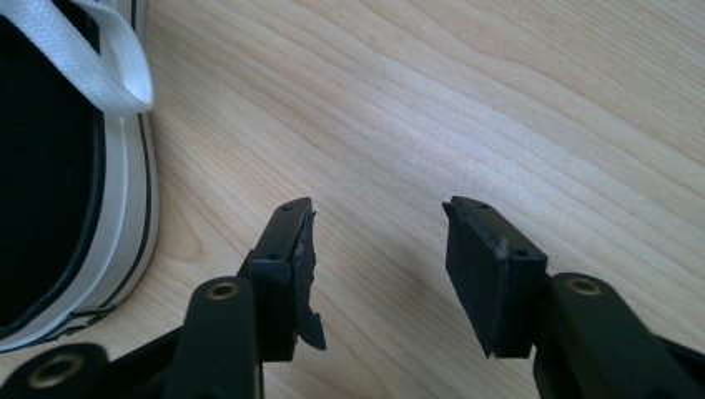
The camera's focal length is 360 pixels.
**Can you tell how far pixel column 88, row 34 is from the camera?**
Close to 102 millimetres.

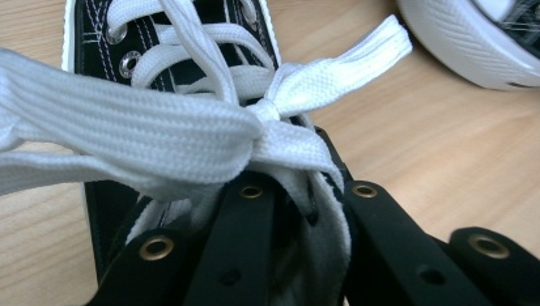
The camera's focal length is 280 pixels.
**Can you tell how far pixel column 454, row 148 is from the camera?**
Close to 177 millimetres.

